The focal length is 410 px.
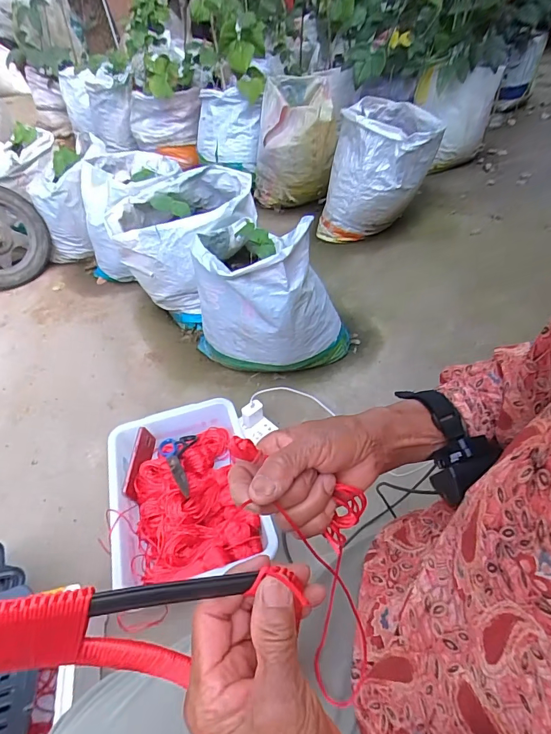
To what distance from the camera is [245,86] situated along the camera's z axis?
5.910 feet

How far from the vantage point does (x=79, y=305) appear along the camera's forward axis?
1.56 meters

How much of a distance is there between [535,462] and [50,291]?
5.789 feet

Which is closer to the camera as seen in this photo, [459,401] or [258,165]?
[459,401]

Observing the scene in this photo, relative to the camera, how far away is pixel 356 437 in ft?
1.03

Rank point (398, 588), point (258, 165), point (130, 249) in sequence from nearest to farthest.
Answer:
point (398, 588) → point (130, 249) → point (258, 165)

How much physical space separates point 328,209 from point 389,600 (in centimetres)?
155.7

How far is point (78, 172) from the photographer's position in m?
1.50

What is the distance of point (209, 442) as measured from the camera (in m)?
1.02

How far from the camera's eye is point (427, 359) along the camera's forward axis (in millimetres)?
1236

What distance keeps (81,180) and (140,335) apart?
2.171ft

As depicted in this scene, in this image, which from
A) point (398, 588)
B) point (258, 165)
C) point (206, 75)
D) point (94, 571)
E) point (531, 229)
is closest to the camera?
point (398, 588)

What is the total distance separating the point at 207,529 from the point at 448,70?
83.70 inches

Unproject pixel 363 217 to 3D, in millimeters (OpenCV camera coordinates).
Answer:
(351, -593, 1608)

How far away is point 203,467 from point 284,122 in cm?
154.3

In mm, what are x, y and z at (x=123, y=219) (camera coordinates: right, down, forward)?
(-480, -466, 1277)

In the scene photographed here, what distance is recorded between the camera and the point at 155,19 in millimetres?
2026

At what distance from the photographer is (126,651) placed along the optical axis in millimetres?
232

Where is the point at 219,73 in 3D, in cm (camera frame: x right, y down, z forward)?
(-31.6, -166.8, 230.5)

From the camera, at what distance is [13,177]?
1.72 meters

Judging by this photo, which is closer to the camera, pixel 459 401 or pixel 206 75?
pixel 459 401

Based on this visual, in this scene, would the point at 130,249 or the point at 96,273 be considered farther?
the point at 96,273

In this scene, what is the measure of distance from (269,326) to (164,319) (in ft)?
1.83
